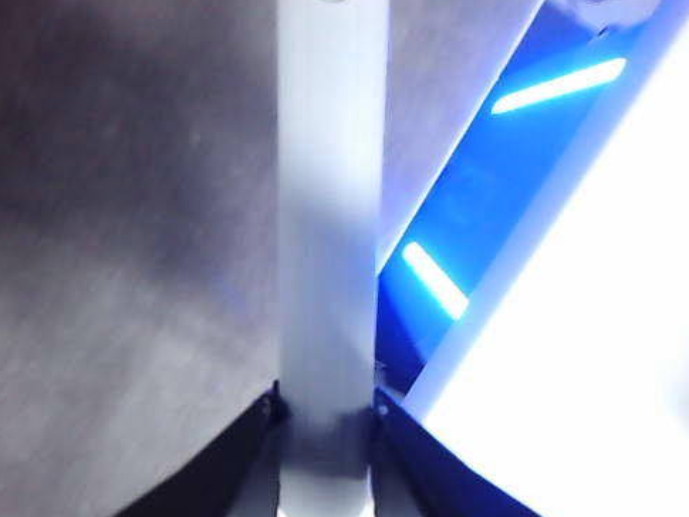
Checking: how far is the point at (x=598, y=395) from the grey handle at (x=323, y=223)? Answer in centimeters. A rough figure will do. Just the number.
16
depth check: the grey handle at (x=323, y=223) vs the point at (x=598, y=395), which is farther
point at (x=598, y=395)
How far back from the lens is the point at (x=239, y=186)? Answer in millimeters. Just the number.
188
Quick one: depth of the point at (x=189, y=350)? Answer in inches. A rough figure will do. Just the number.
8
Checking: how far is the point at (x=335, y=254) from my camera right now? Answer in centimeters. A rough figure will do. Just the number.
11
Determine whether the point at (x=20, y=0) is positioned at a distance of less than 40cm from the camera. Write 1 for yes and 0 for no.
1
